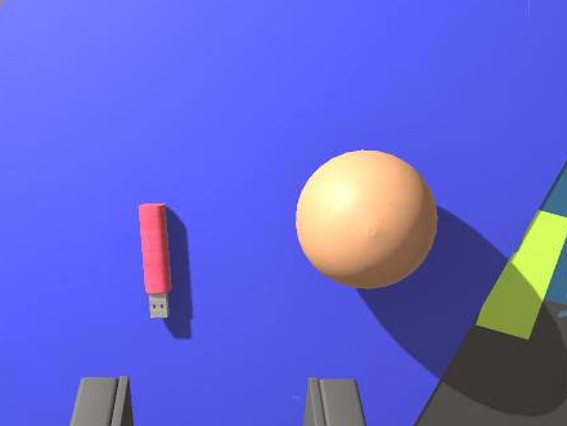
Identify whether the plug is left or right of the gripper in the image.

Hmm, left.

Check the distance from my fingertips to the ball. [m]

Approximately 0.135 m.

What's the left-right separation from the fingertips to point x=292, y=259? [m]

For point x=292, y=259: 0.033 m to the right.

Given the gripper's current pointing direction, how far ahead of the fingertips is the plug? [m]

0.158 m ahead.

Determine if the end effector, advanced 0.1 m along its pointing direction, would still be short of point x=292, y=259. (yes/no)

Yes.

